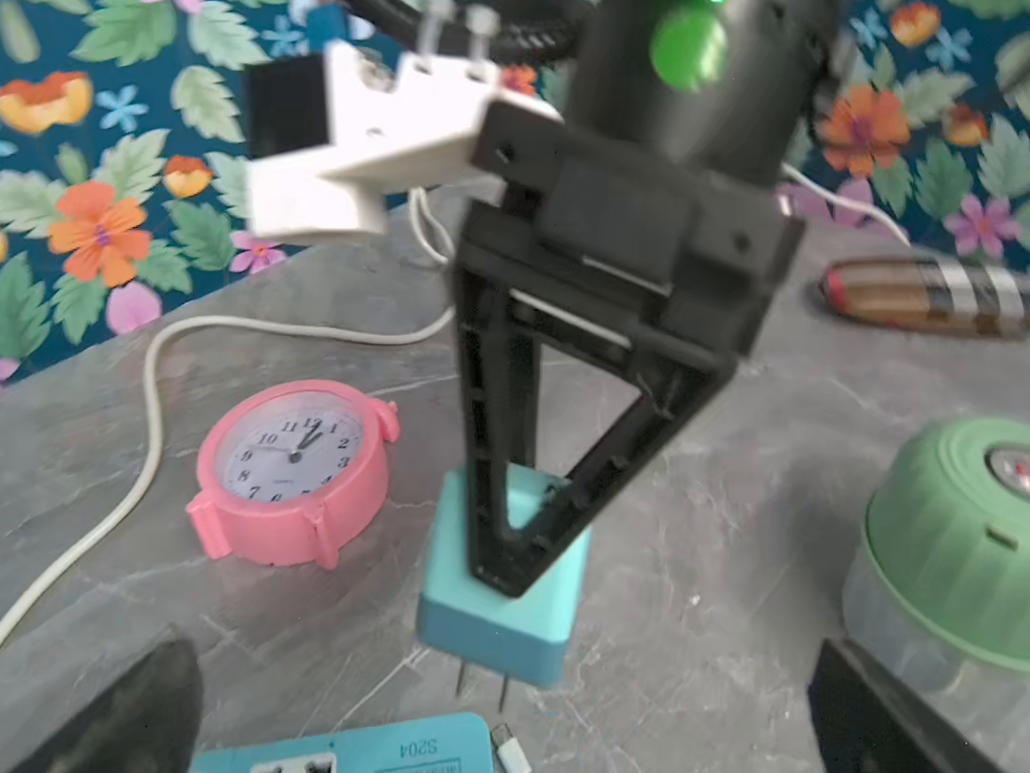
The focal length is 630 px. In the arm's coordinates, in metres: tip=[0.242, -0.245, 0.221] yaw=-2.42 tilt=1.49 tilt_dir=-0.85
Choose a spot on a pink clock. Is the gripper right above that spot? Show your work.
Pink clock: pixel (295, 469)
Going straight down, the gripper lands: below the picture
Error right in the picture: about -0.131 m
Error up in the picture: about 0.210 m
Picture right, in the arm's axes = (cos(yaw), sin(yaw)) = (cos(-2.42), sin(-2.42)) = (-0.751, -0.661)
Picture up, in the arm's axes = (-sin(yaw), cos(yaw)) = (0.661, -0.751)
Move = error right * picture right + error up * picture up = -0.131 * (-0.751, -0.661) + 0.210 * (0.661, -0.751) = (0.237, -0.071) m
New position = tip + move = (0.242, -0.245) + (0.237, -0.071) = (0.479, -0.316) m
Distance to move = sqrt(0.237^2 + (-0.071)^2) = 0.247 m
Lined up (within 0.02 m)? 0.247 >= 0.02, so no
